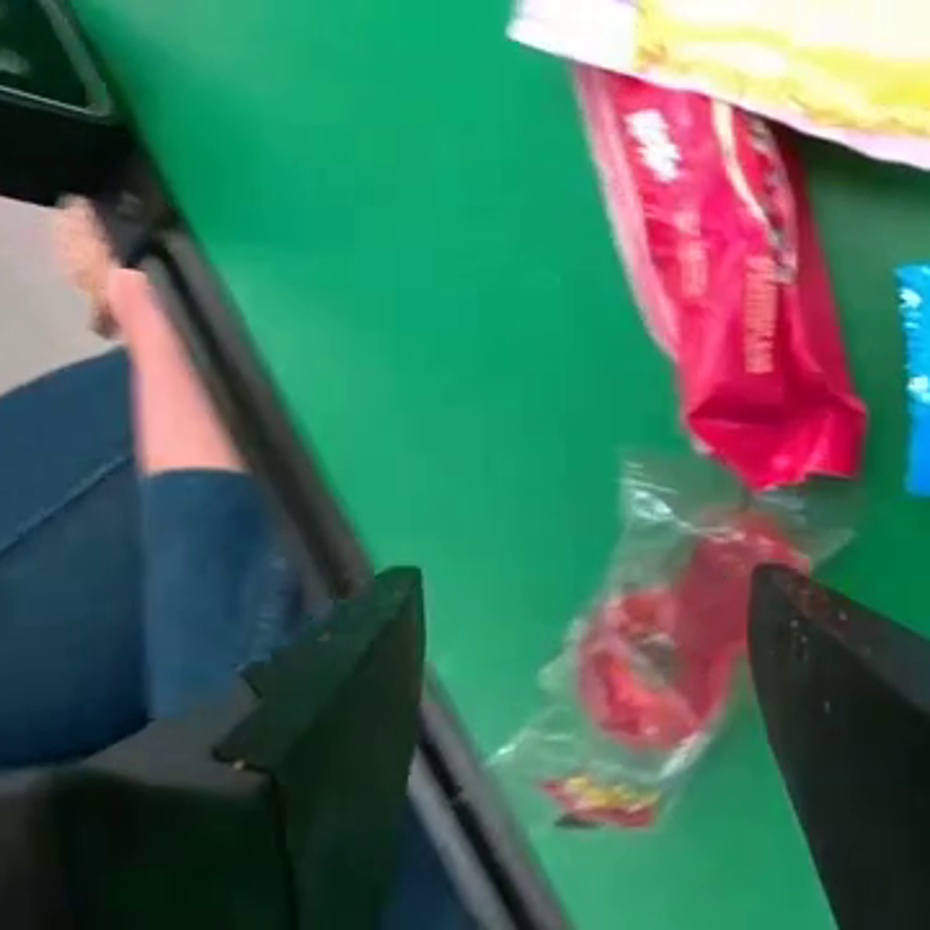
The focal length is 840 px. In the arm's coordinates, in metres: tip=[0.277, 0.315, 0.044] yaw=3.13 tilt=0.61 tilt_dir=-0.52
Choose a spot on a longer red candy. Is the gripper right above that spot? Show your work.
Longer red candy: pixel (729, 259)
Going straight down, the gripper lands at: (681, 570)
Gap right in the picture ≈ 0.009 m
Gap up in the picture ≈ 0.047 m
Picture right, in the arm's axes = (cos(yaw), sin(yaw)) = (cos(3.13), sin(3.13)) = (-1.000, 0.012)
Picture up, in the arm's axes = (-sin(yaw), cos(yaw)) = (-0.012, -1.000)
Move = gap right × picture right + gap up × picture up = 0.009 × (-1.000, 0.012) + 0.047 × (-0.012, -1.000) = (-0.010, -0.047) m
Goal = tip + move = (0.277, 0.315) + (-0.010, -0.047) = (0.267, 0.268) m
Length of the move = √((-0.010)² + (-0.047)²) = 0.048 m
Lined up (within 0.02 m)? 0.048 ≥ 0.02, so no
